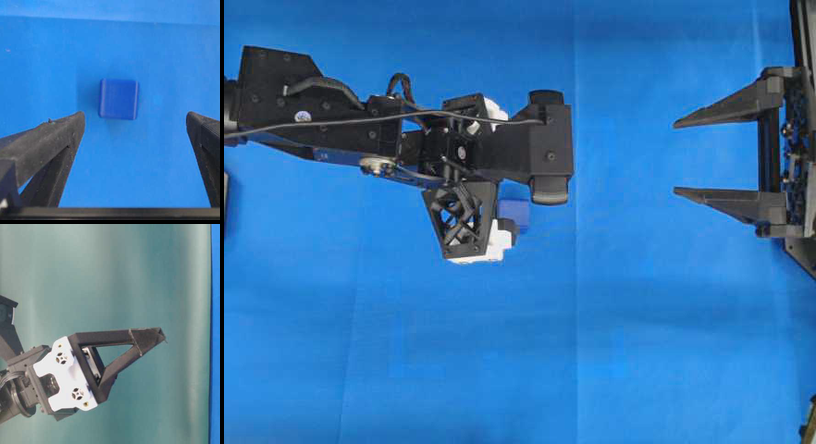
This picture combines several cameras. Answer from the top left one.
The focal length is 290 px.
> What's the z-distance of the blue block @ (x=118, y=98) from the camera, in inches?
11.7
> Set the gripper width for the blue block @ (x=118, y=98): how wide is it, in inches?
1.6
